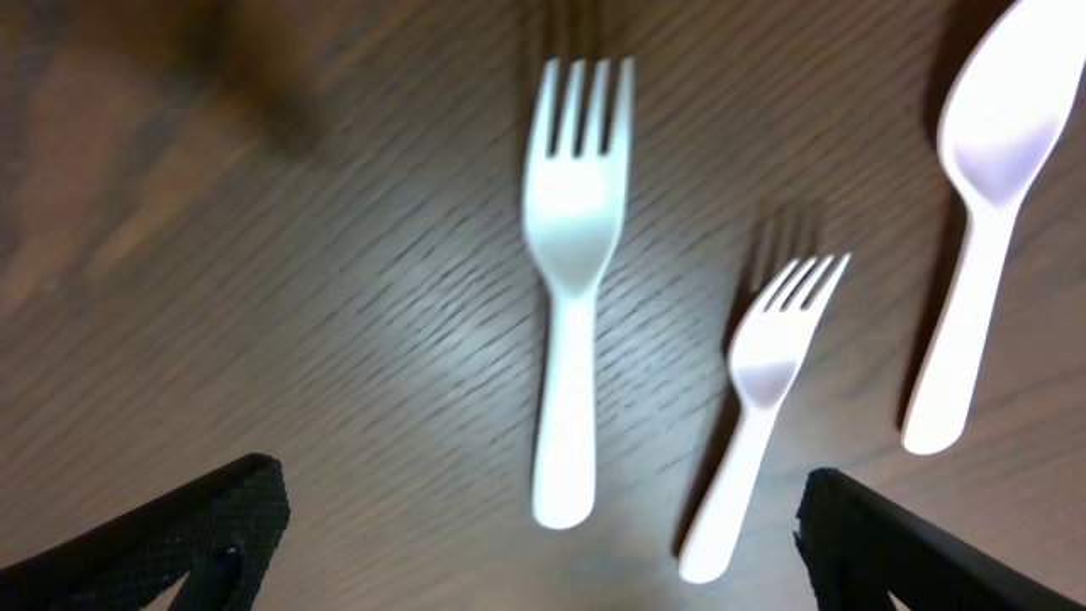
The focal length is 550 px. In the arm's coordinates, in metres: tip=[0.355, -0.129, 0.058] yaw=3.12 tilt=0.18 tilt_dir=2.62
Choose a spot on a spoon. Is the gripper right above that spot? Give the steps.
Spoon: at (1012, 94)
Where the gripper would land: (498, 304)
Offset right in the picture ≈ 0.125 m
Offset up in the picture ≈ 0.056 m
Picture right, in the arm's axes = (cos(yaw), sin(yaw)) = (cos(3.12), sin(3.12)) = (-1.000, 0.022)
Picture up, in the arm's axes = (-sin(yaw), cos(yaw)) = (-0.022, -1.000)
Move = offset right × picture right + offset up × picture up = 0.125 × (-1.000, 0.022) + 0.056 × (-0.022, -1.000) = (-0.126, -0.053) m
Goal = tip + move = (0.355, -0.129) + (-0.126, -0.053) = (0.229, -0.182) m
Length of the move = √((-0.126)² + (-0.053)²) = 0.137 m
Lined up (within 0.02 m)? 0.137 ≥ 0.02, so no
